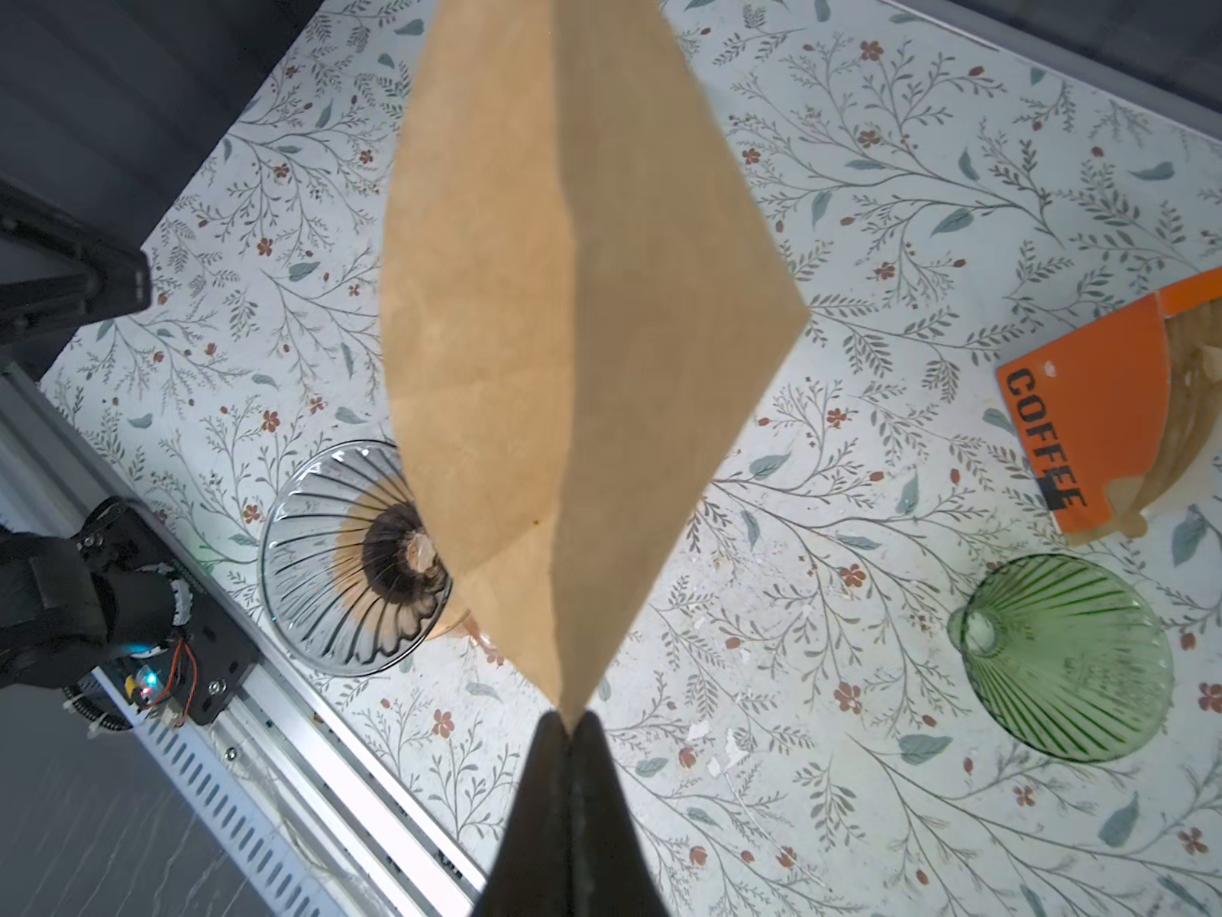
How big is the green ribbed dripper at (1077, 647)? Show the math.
Real span ≈ 9.4 cm
Opposite edges: (1005, 728), (1130, 588)
Span in pixels = √((1130 − 1005)² + (728 − 588)²) = 188 px
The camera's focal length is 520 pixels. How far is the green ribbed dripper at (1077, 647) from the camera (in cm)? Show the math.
Distance from the camera = focal length × real span ÷ span in pixels = 520 × 9.4 ÷ 188 = 26.0 cm
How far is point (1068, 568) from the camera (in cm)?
27.3
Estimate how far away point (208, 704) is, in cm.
41.8
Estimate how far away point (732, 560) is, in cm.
37.6
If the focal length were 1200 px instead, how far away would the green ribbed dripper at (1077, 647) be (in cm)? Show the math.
Distance from the camera = focal length × real span ÷ span in pixels = 1200 × 9.4 ÷ 188 = 60.0 cm
